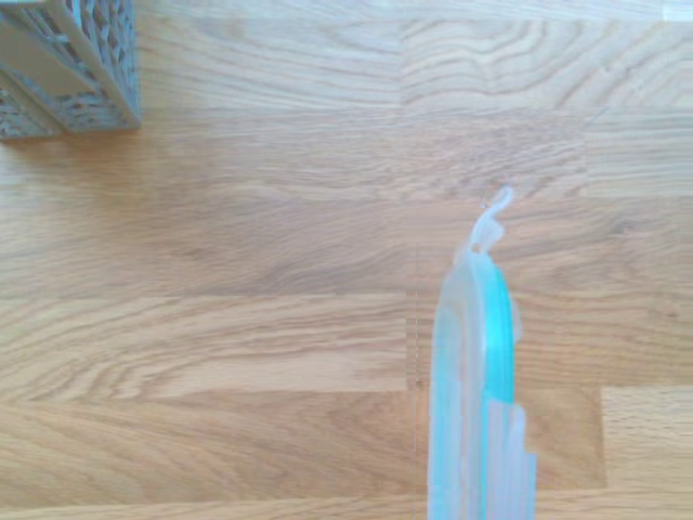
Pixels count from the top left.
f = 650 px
* **point x=238, y=300 observed depth:** 0.334 m.
* **point x=528, y=118 depth estimate:** 0.356 m.
* **depth of point x=551, y=346:** 0.339 m.
* **point x=139, y=119 camera distance:** 0.335 m.
* **distance from camera to point x=349, y=394:** 0.330 m.
* **point x=180, y=49 depth value:** 0.350 m.
* **point x=444, y=316 z-depth:** 0.336 m.
